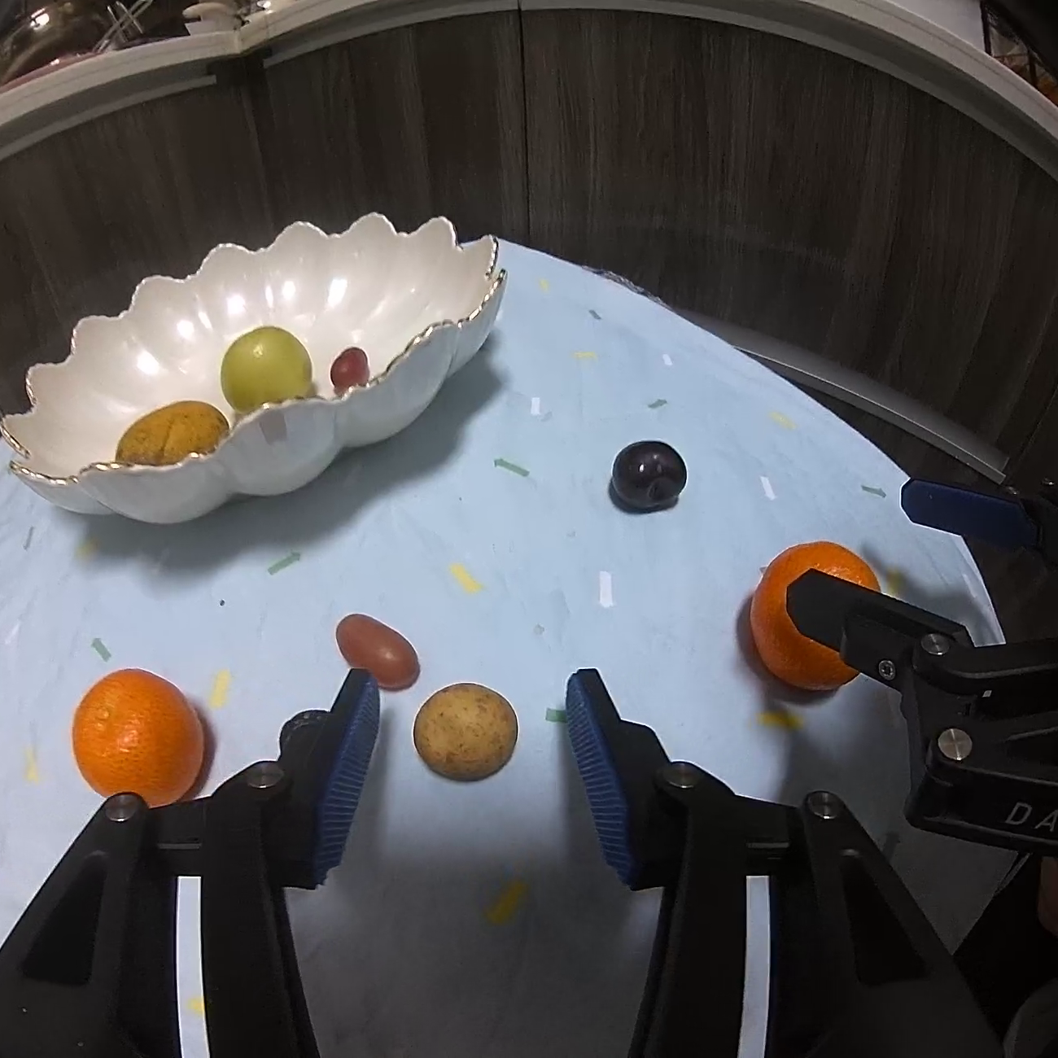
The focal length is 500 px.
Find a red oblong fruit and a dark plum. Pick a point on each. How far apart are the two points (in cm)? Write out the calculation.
Red oblong fruit: at (377, 652), depth ~ 14.6 cm
Dark plum: at (649, 475), depth ~ 17.7 cm
Gap in the image plane ~ 11.1 cm
Depth gap = 17.7 - 14.6 = 3.1 cm
Distance = sqrt(gap in the image plane**2 + depth gap**2) = sqrt(11.1**2 + 3.1**2) = 11.5 cm
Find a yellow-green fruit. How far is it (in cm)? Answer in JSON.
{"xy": [267, 367], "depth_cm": 21.4}
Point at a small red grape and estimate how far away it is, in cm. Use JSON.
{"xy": [350, 365], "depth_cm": 24.1}
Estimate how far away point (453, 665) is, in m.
0.154
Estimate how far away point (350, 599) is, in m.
0.174
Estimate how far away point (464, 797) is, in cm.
12.7
